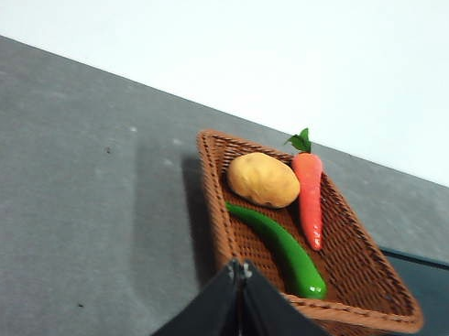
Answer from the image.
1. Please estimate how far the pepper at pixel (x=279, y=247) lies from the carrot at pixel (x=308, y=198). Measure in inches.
4.2 in
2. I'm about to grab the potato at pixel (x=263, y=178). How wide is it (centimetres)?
6.2 cm
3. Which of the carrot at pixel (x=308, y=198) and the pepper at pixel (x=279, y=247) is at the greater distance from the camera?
The carrot
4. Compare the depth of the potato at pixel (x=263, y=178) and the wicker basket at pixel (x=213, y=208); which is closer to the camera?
The wicker basket
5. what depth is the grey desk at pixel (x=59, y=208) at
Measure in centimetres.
37.9 cm
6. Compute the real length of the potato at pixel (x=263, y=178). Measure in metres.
0.091 m
